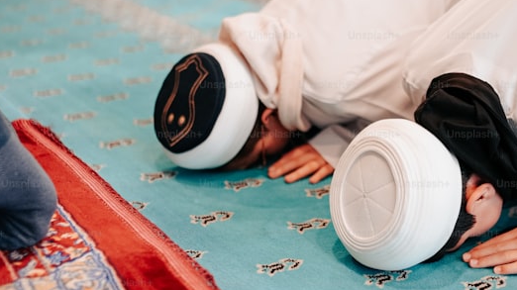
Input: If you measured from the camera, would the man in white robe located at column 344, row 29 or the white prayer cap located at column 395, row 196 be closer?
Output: The white prayer cap.
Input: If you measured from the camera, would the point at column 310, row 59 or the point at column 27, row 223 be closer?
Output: The point at column 27, row 223.
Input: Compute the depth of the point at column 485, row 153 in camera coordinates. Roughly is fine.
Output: About 6 feet.
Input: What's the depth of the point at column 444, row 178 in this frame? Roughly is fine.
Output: About 5 feet.
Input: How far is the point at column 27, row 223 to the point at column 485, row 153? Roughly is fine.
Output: About 2 feet.
